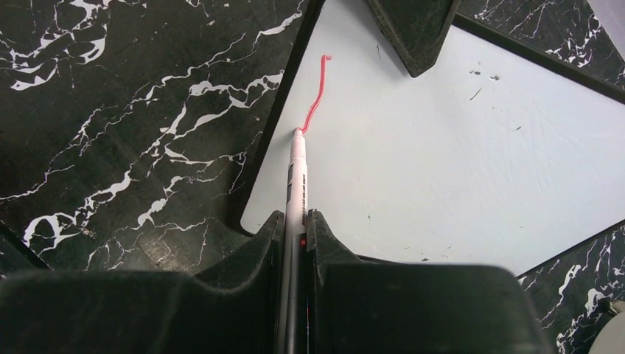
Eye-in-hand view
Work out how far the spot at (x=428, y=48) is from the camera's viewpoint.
14.3 centimetres.

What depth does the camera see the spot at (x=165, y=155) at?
27.8 centimetres.

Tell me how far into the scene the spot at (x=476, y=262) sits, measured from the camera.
30.7 centimetres.

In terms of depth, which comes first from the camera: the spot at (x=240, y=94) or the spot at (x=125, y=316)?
The spot at (x=125, y=316).

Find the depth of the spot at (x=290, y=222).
13.5 centimetres.

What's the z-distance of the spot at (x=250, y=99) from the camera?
30.2 centimetres.

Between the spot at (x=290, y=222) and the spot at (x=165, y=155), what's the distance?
19.0 centimetres.

